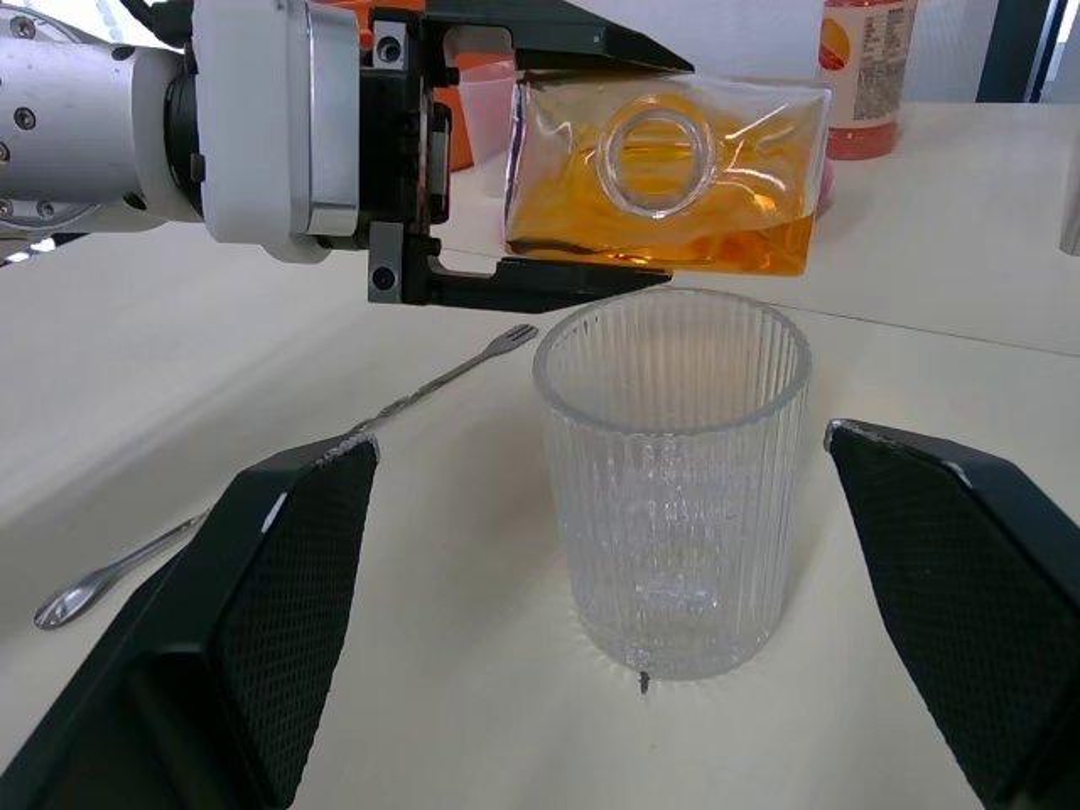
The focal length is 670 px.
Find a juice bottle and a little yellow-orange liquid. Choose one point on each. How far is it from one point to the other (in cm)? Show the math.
Juice bottle: pixel (864, 32), depth: about 45.4 cm
Little yellow-orange liquid: pixel (748, 223), depth: about 18.4 cm
Difference across the image: about 26.4 cm
Depth difference = 45.4 - 18.4 = 27.0 cm
Straight-line distance = sqrt(difference across the image^2 + depth difference^2) = sqrt(26.4^2 + 27.0^2) = 37.8 cm
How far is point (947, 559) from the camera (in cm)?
7.4
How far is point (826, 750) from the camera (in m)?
0.174
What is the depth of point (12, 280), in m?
0.560
